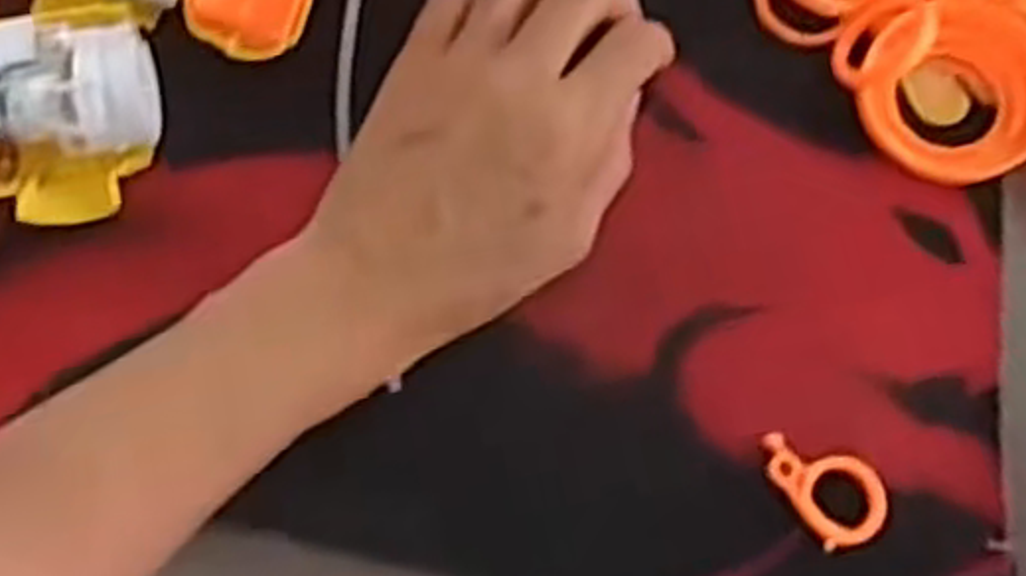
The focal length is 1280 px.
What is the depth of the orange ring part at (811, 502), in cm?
37.6
